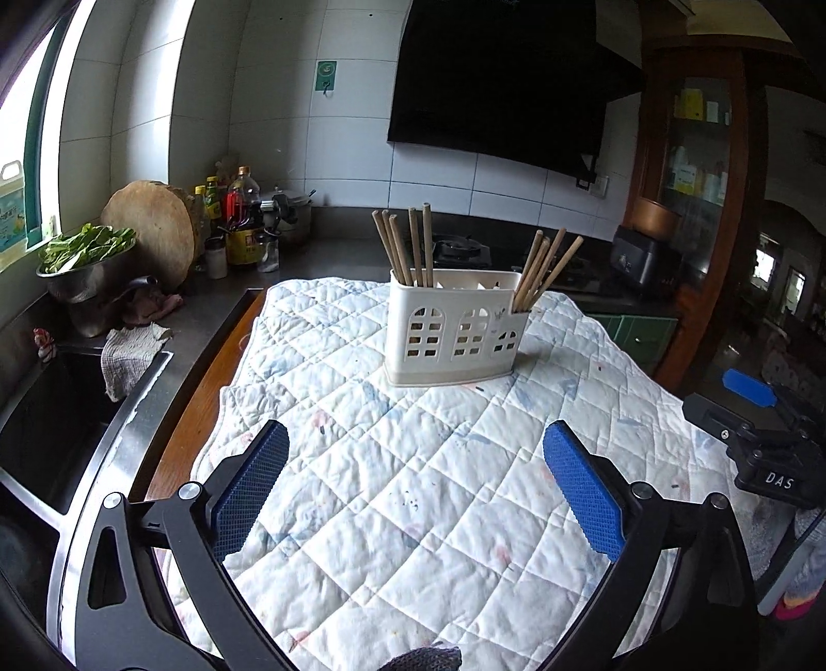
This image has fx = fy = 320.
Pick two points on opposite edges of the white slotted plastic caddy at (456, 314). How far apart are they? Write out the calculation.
True size ≈ 15.4 cm
Edges: (456, 270), (456, 383)
Size in pixels = 383 - 270 = 113 px
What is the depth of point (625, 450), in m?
0.34
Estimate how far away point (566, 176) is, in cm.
116.7
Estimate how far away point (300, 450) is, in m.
0.31
